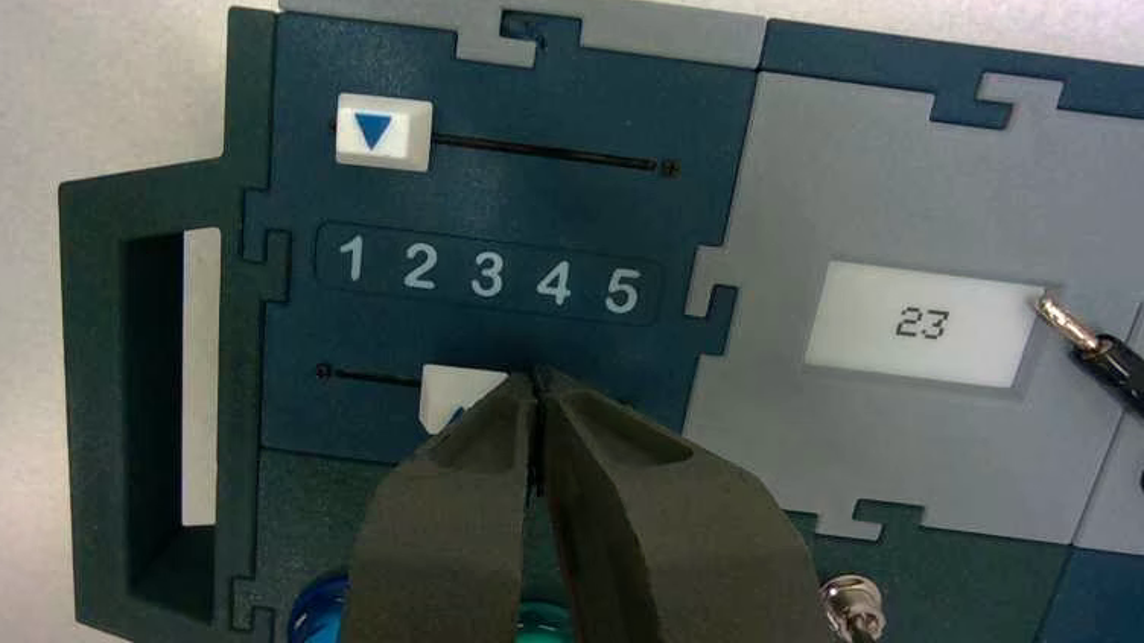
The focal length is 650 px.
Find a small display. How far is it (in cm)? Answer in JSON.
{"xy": [908, 323], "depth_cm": 14.6}
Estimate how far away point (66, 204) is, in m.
0.143
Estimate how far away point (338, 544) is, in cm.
16.2
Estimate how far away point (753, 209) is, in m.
0.140
